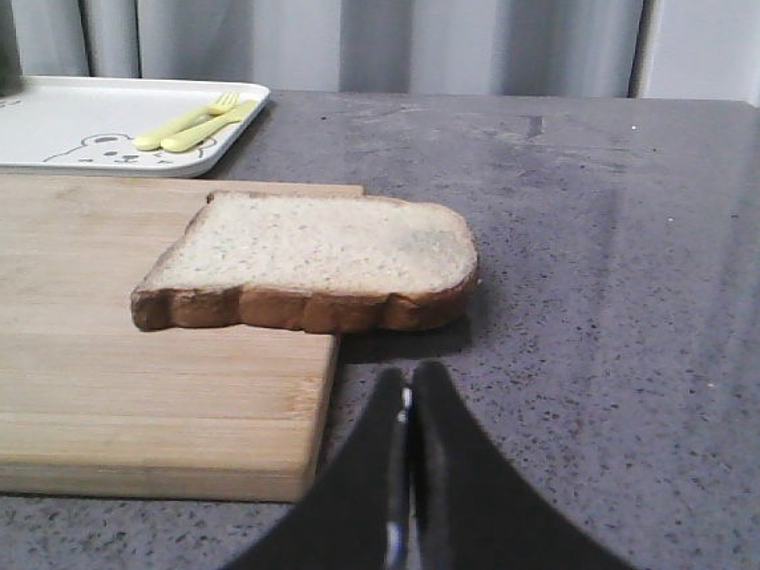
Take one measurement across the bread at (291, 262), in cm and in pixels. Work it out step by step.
Physical size ≈ 13.7 cm
Endpoints: (157, 260), (478, 265)
Size in the image = √((478 - 157)² + (265 - 260)²) = 321 px
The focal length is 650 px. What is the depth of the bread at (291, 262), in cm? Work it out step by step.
Depth = focal length × physical size / size in the image = 650 × 13.7 / 321 = 27.7 cm
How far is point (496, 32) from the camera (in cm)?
72.0
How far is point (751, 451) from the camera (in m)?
0.232
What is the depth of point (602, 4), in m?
0.702
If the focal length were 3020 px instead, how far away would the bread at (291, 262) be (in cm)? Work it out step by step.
Depth = focal length × physical size / size in the image = 3020 × 13.7 / 321 = 128.9 cm
